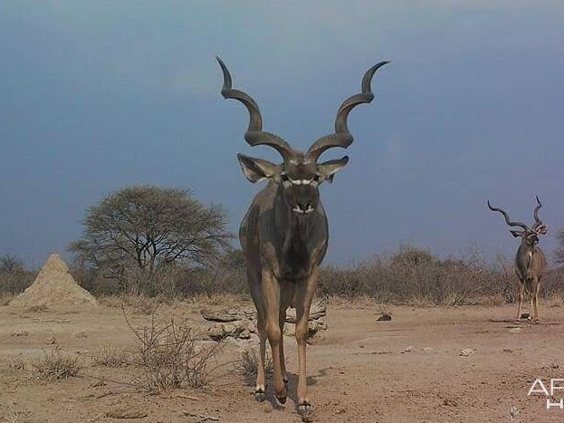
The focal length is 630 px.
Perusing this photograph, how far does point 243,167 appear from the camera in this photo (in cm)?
612

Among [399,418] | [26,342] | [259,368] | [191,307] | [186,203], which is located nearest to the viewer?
[399,418]

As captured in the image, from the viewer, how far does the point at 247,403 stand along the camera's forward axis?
249 inches

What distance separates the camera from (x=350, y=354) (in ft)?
32.0

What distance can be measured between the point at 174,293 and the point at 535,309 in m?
14.9

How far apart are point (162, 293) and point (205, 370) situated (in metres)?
18.3

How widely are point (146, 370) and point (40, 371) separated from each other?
1.56 m

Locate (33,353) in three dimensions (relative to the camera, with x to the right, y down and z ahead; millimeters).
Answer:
(-4001, 2287, 10326)

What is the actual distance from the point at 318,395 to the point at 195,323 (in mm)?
9826

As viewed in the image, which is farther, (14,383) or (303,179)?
(14,383)

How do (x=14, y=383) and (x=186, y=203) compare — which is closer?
(x=14, y=383)

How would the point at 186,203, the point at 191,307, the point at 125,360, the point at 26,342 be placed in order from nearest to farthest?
the point at 125,360 → the point at 26,342 → the point at 191,307 → the point at 186,203

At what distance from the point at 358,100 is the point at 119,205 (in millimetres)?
26488

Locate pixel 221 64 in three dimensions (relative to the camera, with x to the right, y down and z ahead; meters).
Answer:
(-0.67, -1.63, 7.02)

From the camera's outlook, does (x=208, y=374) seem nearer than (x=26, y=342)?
Yes

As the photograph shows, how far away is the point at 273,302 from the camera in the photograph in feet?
20.1

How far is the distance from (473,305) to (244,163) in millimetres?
18789

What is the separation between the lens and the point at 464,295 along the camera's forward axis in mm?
23816

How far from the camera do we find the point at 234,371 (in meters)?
8.24

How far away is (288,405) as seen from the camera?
6.25 m

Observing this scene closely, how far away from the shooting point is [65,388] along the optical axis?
23.3 ft

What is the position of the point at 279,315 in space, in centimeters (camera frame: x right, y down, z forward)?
(-3, 109, 661)

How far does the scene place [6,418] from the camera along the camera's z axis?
569cm
